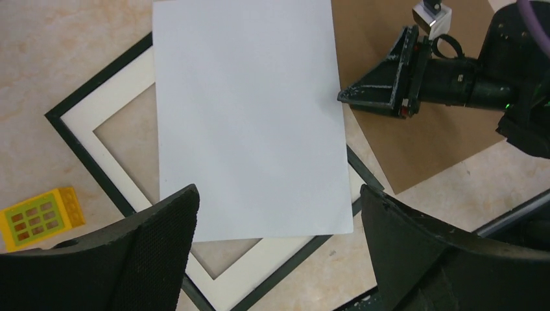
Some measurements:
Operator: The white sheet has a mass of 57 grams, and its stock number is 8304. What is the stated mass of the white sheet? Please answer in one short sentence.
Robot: The stated mass of the white sheet is 57 grams.
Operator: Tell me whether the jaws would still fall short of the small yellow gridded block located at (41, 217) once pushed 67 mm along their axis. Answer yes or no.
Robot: yes
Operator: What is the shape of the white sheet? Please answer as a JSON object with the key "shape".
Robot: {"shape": "rectangular"}
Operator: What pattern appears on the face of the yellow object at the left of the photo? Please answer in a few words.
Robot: A grid of squares
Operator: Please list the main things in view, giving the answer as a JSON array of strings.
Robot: ["white sheet", "dark-edged frame with a white inner border", "brown board", "yellow block-like object", "black robotic gripper", "black gripper fingers at the bottom edge"]
